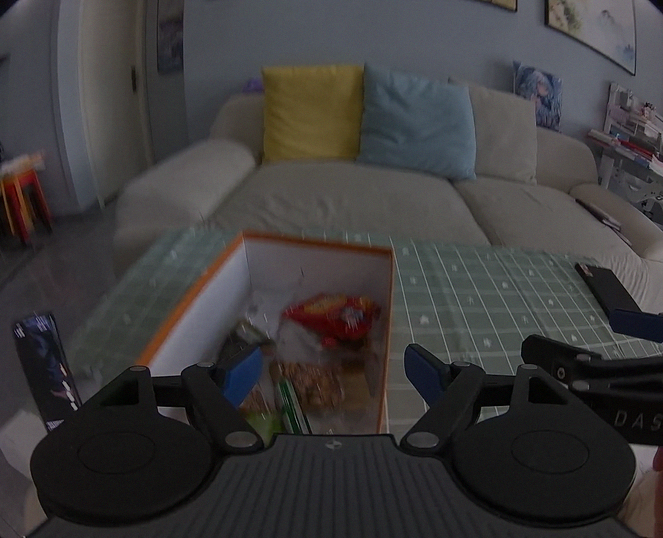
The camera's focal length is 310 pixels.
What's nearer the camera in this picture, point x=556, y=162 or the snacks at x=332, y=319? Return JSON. {"estimate": "snacks at x=332, y=319"}
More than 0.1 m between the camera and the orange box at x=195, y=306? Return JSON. {"estimate": true}
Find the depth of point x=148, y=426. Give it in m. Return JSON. {"estimate_m": 0.057}
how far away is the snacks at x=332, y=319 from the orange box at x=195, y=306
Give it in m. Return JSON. {"estimate_m": 0.157}
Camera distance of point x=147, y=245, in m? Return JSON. {"estimate_m": 0.701}
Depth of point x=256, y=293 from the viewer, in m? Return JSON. {"estimate_m": 0.475}
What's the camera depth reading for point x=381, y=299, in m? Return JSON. {"estimate_m": 0.443}
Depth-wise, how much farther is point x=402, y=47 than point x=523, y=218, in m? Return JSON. {"estimate_m": 0.324}
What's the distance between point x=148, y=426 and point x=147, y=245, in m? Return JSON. {"estimate_m": 0.788}
